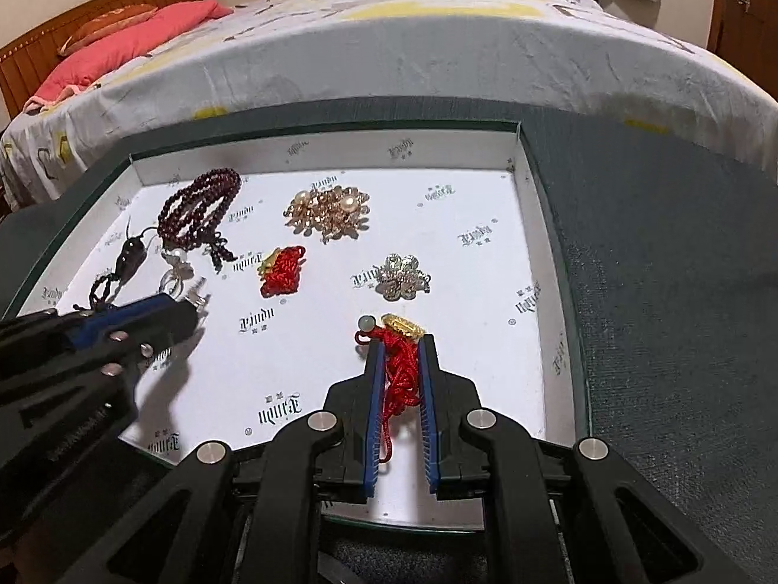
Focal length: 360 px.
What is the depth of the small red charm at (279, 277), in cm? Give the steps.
True span ≈ 2.3 cm
Edge pixels: (277, 294), (285, 248)
Span in the image = sqrt((285 - 277)^2 + (294 - 248)^2) = 47 px
Depth = focal length * true span / span in the image = 360 * 2.3 / 47 = 17.6 cm
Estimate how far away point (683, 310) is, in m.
0.142
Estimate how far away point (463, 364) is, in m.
0.137
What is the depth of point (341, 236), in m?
0.193
